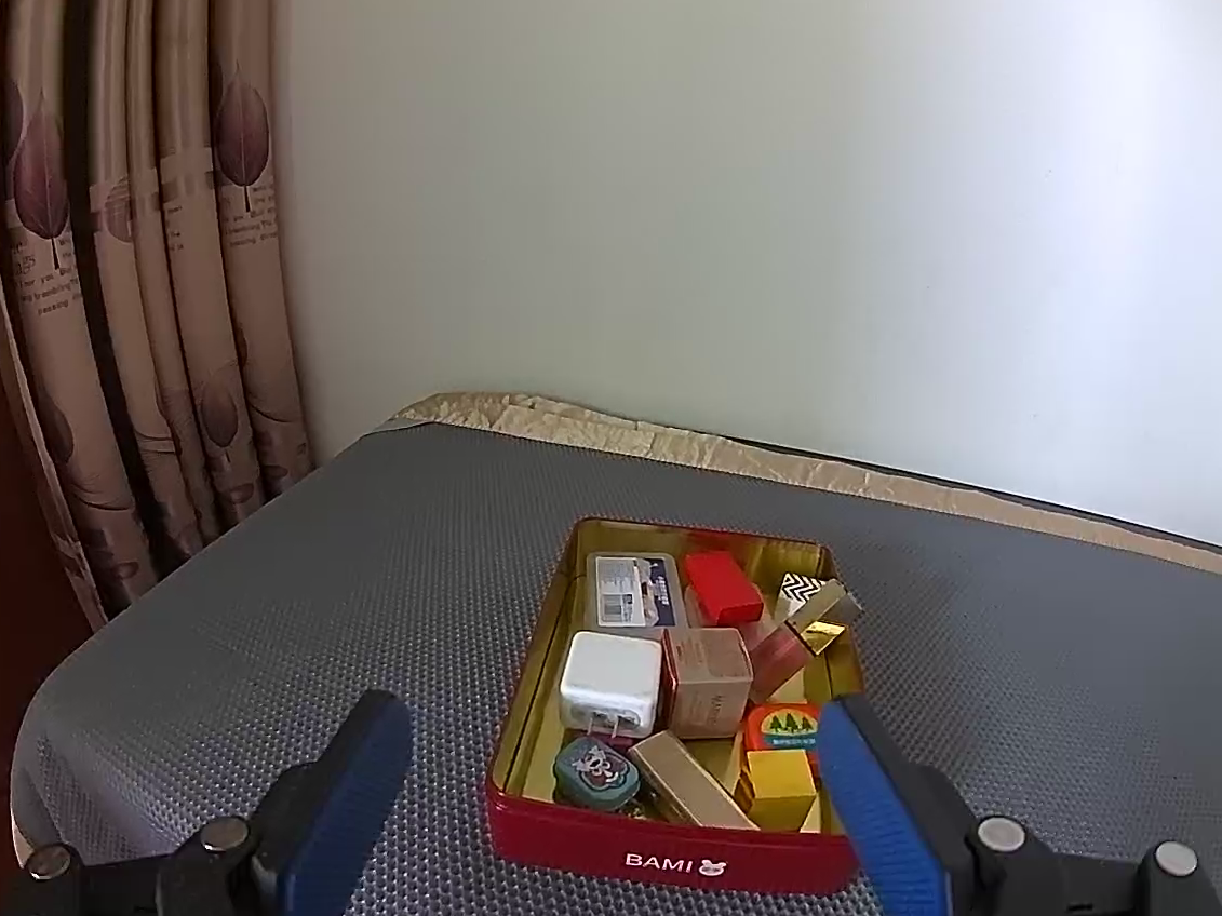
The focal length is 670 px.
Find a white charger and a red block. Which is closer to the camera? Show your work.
White charger: at (611, 675), depth ≈ 32.8 cm
Red block: at (724, 587), depth ≈ 40.8 cm
Compare the depths: 32.8 < 40.8
Closer to the camera: white charger
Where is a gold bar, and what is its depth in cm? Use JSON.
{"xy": [692, 781], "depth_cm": 30.0}
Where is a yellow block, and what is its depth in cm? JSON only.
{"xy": [781, 789], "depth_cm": 28.7}
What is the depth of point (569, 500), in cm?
57.0
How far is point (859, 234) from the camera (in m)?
0.565
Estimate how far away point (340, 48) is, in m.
0.613
